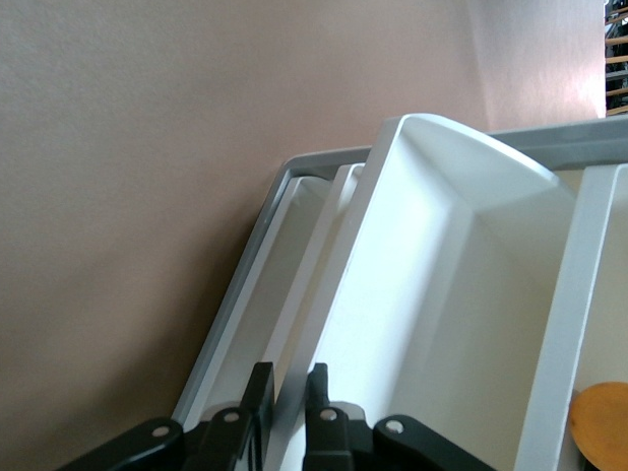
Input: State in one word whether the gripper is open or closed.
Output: Open
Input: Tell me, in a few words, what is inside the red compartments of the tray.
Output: The compartments are white, not red.
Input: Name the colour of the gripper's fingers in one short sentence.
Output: The gripper's fingers are black.
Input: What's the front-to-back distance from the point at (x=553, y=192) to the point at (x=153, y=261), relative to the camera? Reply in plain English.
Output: Around 7.0 centimeters, I think.
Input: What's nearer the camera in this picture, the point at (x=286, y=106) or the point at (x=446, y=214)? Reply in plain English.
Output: The point at (x=446, y=214) is closest.
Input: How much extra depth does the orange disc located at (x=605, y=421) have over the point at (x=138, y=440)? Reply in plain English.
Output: By about 5.9 centimeters.
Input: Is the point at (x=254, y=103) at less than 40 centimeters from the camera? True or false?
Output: true
